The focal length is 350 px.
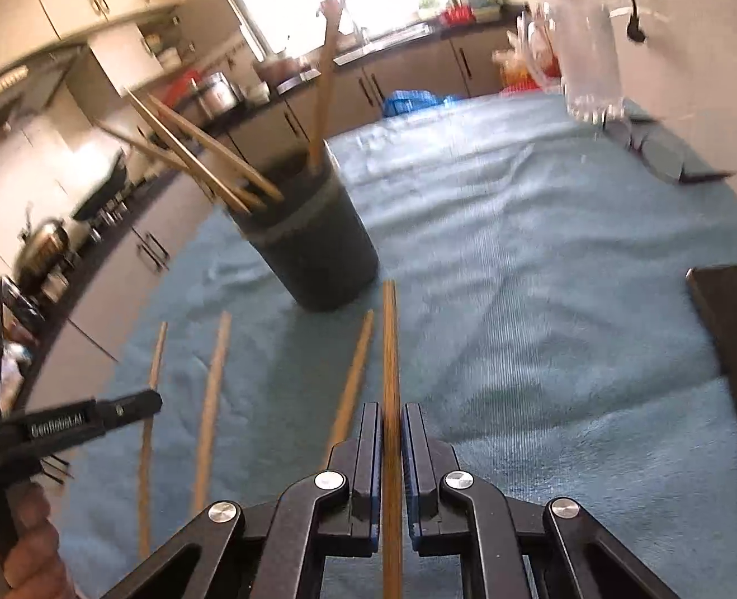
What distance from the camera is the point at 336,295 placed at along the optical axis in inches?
9.71

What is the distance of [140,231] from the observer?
98.5 centimetres

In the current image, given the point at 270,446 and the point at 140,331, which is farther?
the point at 140,331

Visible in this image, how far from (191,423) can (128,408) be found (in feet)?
0.231

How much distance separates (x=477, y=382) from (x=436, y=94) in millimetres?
1378

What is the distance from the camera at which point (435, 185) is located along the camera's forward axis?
31.9 centimetres

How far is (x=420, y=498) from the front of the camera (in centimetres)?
7.1

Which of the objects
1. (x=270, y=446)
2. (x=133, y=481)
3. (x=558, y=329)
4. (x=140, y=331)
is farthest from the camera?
(x=140, y=331)

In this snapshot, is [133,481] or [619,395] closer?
[619,395]

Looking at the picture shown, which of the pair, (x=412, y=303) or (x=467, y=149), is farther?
(x=467, y=149)

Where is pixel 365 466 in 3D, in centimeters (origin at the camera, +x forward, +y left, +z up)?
(8.4, 0.1, -4.4)

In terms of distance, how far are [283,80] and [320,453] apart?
1.882 m

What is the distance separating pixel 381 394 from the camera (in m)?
0.191

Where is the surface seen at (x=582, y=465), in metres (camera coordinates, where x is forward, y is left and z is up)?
(0.118, -0.096, -0.073)

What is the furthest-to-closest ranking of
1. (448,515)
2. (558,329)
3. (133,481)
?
(133,481) → (558,329) → (448,515)

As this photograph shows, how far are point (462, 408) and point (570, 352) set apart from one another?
0.066m

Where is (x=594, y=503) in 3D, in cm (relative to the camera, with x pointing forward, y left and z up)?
(10.4, -9.7, -8.6)

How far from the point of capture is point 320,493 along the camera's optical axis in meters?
0.070

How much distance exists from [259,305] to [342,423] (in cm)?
15.9

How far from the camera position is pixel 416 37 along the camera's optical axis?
1.038 metres

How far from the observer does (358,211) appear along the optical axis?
0.341 metres

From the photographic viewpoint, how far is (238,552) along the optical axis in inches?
2.20

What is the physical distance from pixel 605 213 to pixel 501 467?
0.199 meters
